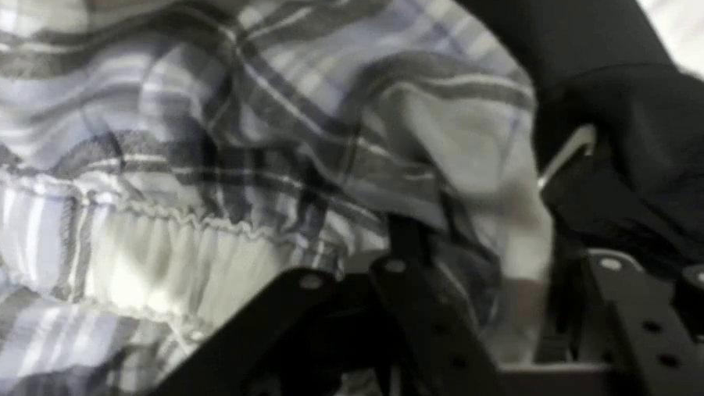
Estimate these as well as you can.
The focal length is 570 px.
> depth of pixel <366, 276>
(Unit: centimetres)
About 12.8 centimetres.
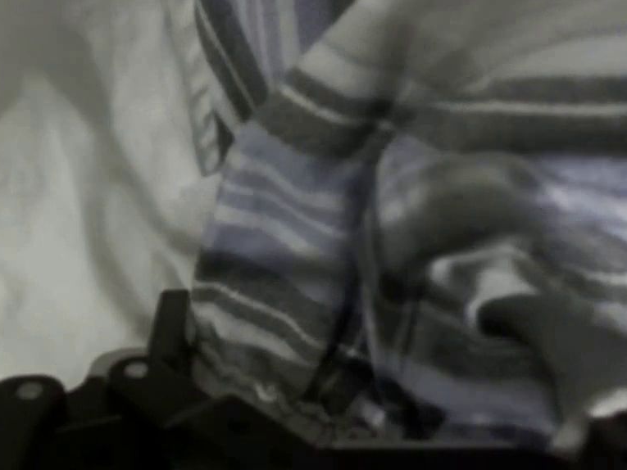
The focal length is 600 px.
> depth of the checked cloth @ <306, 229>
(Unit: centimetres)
About 13.8 centimetres.
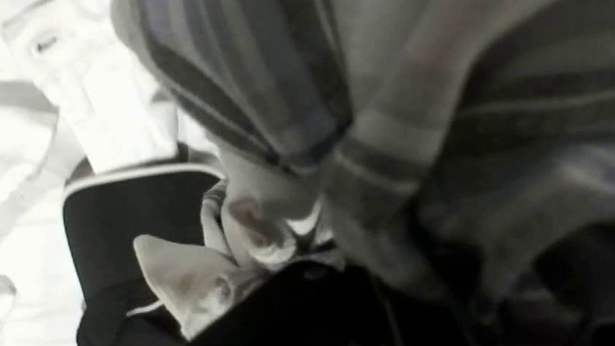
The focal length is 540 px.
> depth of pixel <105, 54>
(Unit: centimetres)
About 33.0 centimetres.
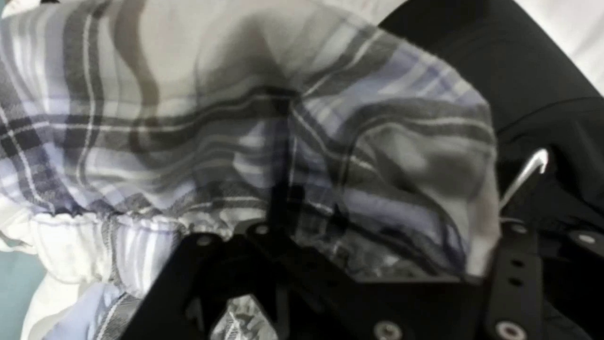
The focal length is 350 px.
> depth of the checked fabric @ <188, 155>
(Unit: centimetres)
About 15.8 centimetres.
